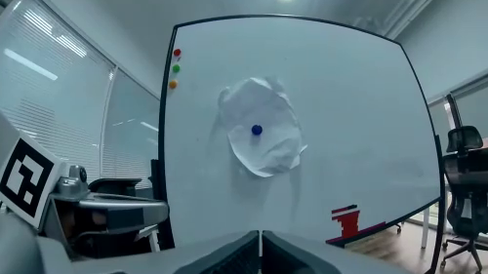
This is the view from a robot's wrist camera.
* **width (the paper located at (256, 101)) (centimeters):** 21.0
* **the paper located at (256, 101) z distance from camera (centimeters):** 41.7
